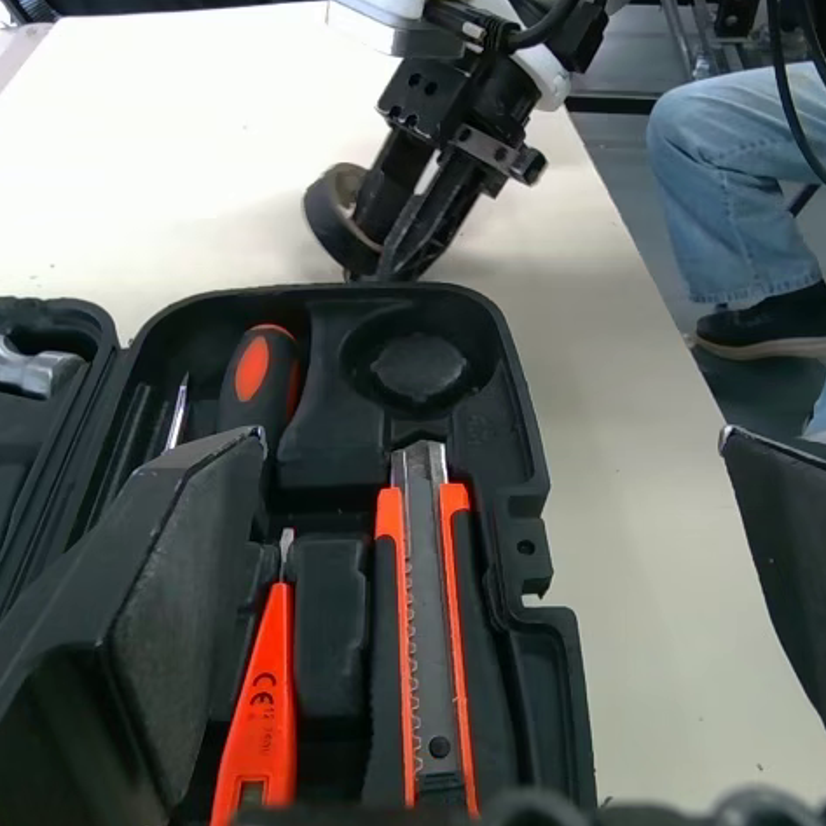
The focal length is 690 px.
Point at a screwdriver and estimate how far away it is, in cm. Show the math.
Position in the image: (259, 395)
Edge pixels: (227, 368), (297, 399)
Size in pixels = sqrt((297 - 227)**2 + (399 - 368)**2) = 77 px
Real size ~ 2.9 cm
Depth = focal length * real size / size in pixels = 690 * 2.9 / 77 = 26.0 cm
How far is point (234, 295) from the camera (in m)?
0.270
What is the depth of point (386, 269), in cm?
30.0
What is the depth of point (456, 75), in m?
0.254
